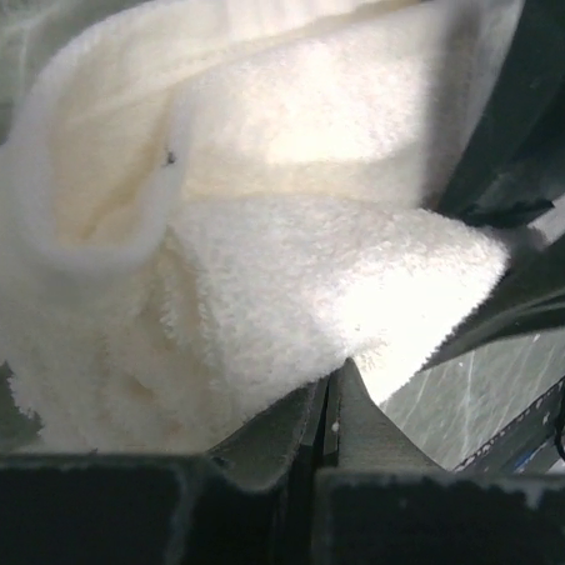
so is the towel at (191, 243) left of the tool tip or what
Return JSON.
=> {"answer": true}
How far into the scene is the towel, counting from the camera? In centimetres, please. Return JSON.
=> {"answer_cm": 10.4}
